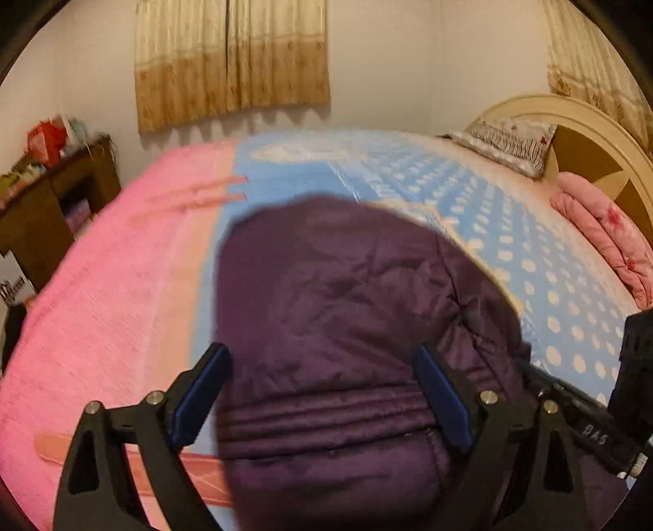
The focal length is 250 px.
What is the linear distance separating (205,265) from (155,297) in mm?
84

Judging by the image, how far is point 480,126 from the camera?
3.469ft

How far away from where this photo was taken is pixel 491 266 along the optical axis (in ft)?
1.074

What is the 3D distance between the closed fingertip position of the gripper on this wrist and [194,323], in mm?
172

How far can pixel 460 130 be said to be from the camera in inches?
55.20

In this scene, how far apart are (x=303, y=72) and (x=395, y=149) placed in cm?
114.8

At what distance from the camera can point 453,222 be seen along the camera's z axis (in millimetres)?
422

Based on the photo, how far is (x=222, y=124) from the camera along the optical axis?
4.876 ft

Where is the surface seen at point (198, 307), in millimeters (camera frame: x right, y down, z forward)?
(-135, 32, 257)

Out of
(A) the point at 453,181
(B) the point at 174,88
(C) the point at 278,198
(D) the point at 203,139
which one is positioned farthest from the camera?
(D) the point at 203,139

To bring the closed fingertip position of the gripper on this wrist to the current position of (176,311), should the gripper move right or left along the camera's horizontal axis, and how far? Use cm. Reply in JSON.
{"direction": "left", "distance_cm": 16.2}

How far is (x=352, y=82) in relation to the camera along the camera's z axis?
1.444m

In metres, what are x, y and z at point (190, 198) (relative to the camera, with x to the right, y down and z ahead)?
(-0.287, -0.180, 0.491)

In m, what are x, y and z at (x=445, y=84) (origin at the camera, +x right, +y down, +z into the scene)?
(0.997, -1.535, 1.356)

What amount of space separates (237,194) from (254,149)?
0.413 metres

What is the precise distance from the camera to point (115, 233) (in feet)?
1.300

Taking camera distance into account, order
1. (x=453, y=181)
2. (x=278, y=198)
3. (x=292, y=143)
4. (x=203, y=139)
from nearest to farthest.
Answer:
(x=278, y=198) → (x=453, y=181) → (x=292, y=143) → (x=203, y=139)

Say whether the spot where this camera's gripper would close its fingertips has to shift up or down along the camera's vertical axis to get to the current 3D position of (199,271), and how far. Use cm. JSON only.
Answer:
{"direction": "up", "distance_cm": 4.5}

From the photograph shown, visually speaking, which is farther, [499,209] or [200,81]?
[200,81]

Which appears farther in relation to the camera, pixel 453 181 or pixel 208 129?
pixel 208 129

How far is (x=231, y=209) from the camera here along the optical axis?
44.1 centimetres

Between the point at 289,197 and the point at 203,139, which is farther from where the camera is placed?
the point at 203,139

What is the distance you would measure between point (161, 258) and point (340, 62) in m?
1.875

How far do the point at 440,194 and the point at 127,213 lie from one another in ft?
2.453

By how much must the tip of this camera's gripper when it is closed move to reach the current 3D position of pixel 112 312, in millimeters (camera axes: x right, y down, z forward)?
(-269, 9, 113)

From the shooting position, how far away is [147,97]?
3.646 feet

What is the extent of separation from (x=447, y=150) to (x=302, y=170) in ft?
2.439
